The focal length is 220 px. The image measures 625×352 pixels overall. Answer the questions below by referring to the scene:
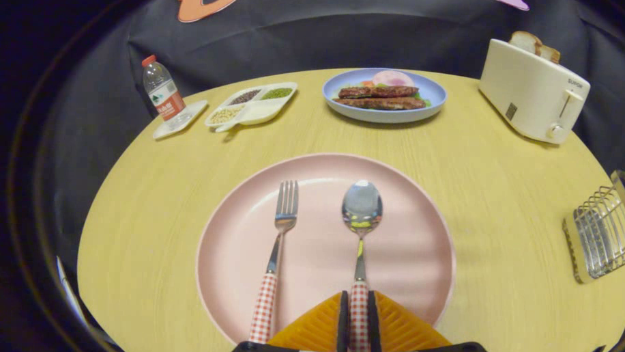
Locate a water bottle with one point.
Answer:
(161,89)

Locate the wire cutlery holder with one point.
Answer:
[609, 226]

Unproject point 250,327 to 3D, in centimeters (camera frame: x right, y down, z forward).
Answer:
(-5.6, 12.2, 12.0)

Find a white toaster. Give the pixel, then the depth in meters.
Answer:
(532, 89), 0.166 meters

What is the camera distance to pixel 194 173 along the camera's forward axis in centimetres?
29.0

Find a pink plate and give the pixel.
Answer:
(401, 257)

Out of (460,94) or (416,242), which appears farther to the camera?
(460,94)

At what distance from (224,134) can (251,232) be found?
8.93 inches

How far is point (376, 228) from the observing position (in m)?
0.171

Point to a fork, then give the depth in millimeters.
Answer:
(273, 260), 157 millimeters

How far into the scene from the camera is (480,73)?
48.1 cm

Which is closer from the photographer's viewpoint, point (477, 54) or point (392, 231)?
point (392, 231)

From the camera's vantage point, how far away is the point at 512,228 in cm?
14.1

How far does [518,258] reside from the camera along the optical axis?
11.8 centimetres

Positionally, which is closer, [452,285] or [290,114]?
[452,285]

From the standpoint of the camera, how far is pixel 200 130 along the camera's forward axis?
0.382 meters

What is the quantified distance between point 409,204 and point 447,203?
0.160 feet

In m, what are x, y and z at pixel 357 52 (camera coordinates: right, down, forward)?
(0.101, -0.427, 0.547)

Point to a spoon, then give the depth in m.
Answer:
(361, 220), 0.176 m

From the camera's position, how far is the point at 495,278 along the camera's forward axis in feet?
0.375

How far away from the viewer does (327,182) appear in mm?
217

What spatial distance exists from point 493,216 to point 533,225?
5.6 cm

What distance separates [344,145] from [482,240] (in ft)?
0.649
